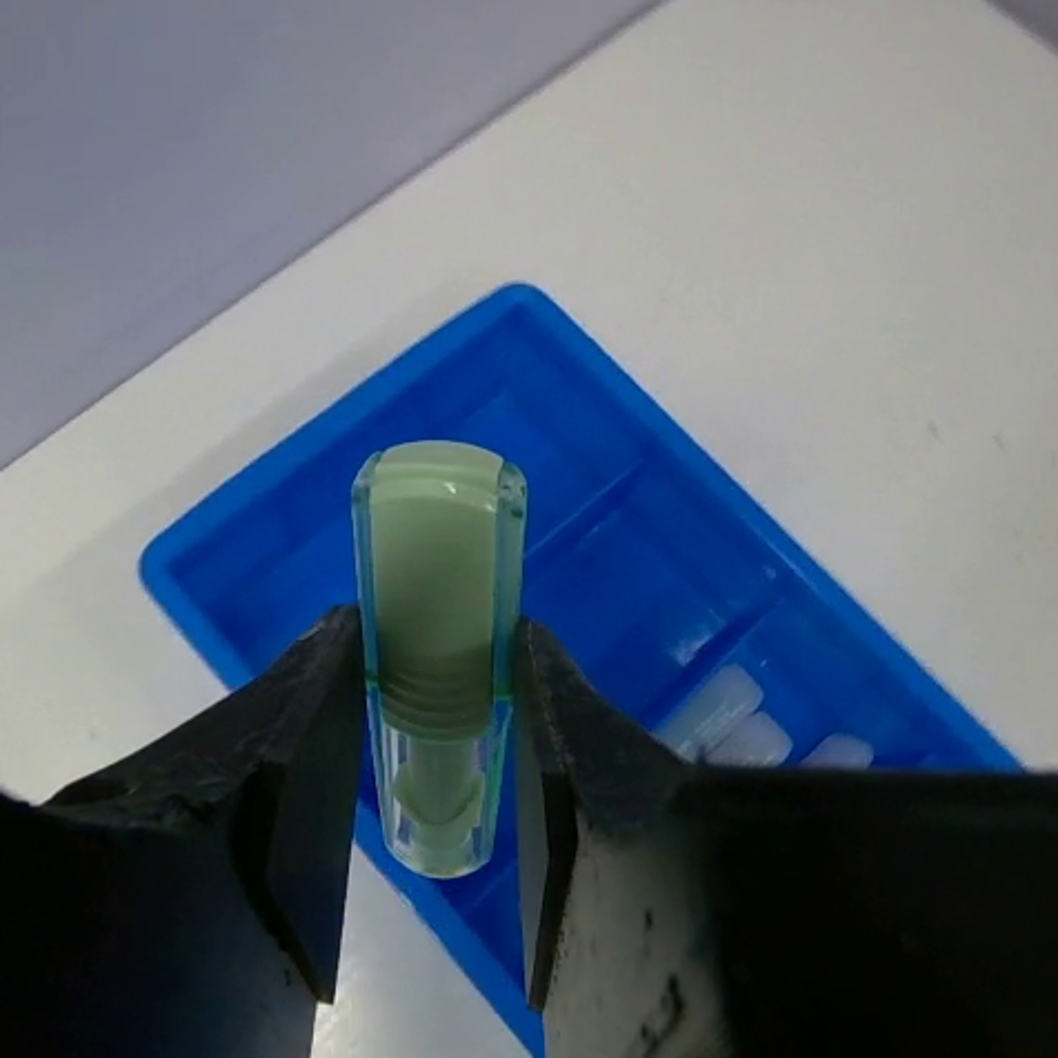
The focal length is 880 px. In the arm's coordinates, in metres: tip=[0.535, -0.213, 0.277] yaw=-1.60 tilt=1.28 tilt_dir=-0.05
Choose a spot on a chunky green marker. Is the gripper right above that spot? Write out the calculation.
Chunky green marker: pixel (434, 579)
Going straight down, the gripper lands at: (437, 639)
Offset right in the image ≈ -0.001 m
Offset up in the image ≈ 0.006 m
Image right, in the arm's axes = (cos(yaw), sin(yaw)) = (cos(-1.60), sin(-1.60)) = (-0.029, -1.000)
Image up, in the arm's axes = (-sin(yaw), cos(yaw)) = (1.000, -0.029)
Move = offset right × image right + offset up × image up = -0.001 × (-0.029, -1.000) + 0.006 × (1.000, -0.029) = (0.006, 0.001) m
Target = tip + move = (0.535, -0.213) + (0.006, 0.001) = (0.541, -0.212) m
Length of the move = √(0.006² + 0.001²) = 0.006 m
Lined up (within 0.02 m)? 0.006 < 0.02, so yes
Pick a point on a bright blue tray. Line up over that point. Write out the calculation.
Bright blue tray: pixel (210, 583)
Going straight down, the gripper lands at: (437, 639)
Offset right in the image ≈ -0.087 m
Offset up in the image ≈ 0.080 m
Image right, in the arm's axes = (cos(yaw), sin(yaw)) = (cos(-1.60), sin(-1.60)) = (-0.029, -1.000)
Image up, in the arm's axes = (-sin(yaw), cos(yaw)) = (1.000, -0.029)
Move = offset right × image right + offset up × image up = -0.087 × (-0.029, -1.000) + 0.080 × (1.000, -0.029) = (0.083, 0.085) m
Target = tip + move = (0.535, -0.213) + (0.083, 0.085) = (0.618, -0.128) m
Length of the move = √(0.083² + 0.085²) = 0.119 m
Lined up before the move (within 0.02 m)? 0.119 ≥ 0.02, so no
